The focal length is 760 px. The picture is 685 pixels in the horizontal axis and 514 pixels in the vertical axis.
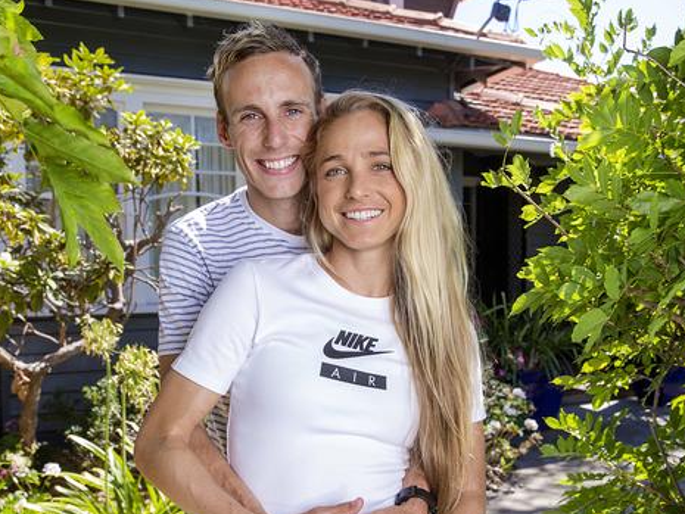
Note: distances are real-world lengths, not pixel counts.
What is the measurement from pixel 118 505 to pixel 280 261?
2470 mm

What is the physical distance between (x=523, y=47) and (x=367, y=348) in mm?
6964

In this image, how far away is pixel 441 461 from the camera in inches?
67.3

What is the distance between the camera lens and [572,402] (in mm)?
8269

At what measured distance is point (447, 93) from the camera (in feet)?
27.3

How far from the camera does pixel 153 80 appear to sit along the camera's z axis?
662 cm

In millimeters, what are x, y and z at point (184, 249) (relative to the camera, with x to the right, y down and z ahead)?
(-385, -18, 1860)

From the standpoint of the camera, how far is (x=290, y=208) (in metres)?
1.97

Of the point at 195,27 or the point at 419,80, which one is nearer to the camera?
the point at 195,27

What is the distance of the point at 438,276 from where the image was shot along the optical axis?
1.74 m

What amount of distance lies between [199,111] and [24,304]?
321cm

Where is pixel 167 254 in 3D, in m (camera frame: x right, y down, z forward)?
(-0.43, -0.01, 1.87)

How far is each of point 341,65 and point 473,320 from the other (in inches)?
242

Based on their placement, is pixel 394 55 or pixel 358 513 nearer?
pixel 358 513

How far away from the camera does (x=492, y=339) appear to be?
777cm

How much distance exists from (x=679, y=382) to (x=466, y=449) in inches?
297

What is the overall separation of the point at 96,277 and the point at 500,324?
4.73 meters

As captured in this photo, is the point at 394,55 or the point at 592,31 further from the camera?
the point at 394,55

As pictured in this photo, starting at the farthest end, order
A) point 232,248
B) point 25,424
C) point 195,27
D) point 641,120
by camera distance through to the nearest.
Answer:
point 195,27 → point 25,424 → point 232,248 → point 641,120

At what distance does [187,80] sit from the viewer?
6.73 m

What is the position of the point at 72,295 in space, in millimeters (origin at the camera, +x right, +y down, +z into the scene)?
(-1635, 233, 4628)

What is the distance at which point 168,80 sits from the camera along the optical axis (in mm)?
6646

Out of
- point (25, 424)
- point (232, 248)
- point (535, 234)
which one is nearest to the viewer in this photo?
point (232, 248)
